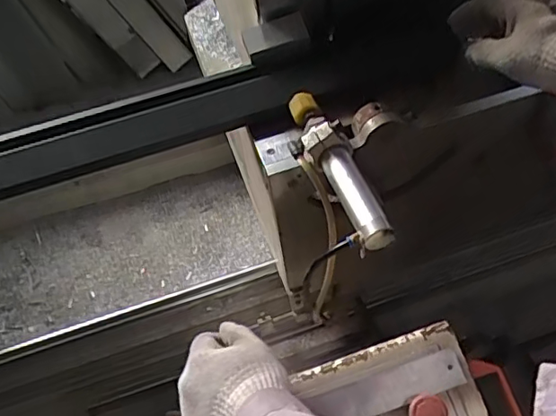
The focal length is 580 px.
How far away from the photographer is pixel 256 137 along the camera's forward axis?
30.93 inches

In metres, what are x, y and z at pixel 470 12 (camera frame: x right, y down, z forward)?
(0.214, -0.218, 0.636)

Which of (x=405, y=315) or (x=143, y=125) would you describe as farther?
(x=405, y=315)

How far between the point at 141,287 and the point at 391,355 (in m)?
0.722

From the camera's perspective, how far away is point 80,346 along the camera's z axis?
40.52 inches

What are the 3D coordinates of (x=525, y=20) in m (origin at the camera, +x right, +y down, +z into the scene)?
(0.258, -0.196, 0.594)

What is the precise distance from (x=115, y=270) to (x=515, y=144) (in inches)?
33.61

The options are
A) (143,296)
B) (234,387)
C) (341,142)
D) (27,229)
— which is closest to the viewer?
(234,387)

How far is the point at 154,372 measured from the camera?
107.6cm

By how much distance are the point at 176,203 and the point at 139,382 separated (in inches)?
17.11

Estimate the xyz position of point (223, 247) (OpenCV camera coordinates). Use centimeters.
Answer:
(-11.9, 8.5, 125.8)

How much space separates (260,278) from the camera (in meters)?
1.055

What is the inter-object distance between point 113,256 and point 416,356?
83.2cm

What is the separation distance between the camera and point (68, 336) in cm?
103.0

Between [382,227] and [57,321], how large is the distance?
0.834 meters

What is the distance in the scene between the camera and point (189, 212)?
1.334 meters

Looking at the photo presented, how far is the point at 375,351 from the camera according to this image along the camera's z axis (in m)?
0.624

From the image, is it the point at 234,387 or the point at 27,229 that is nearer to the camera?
the point at 234,387

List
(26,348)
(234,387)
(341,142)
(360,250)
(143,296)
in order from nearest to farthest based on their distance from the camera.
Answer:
(234,387) → (360,250) → (341,142) → (26,348) → (143,296)

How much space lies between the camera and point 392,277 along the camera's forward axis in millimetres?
1094

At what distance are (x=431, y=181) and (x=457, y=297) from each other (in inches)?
21.46

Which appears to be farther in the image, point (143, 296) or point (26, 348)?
point (143, 296)

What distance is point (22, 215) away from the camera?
4.395 feet
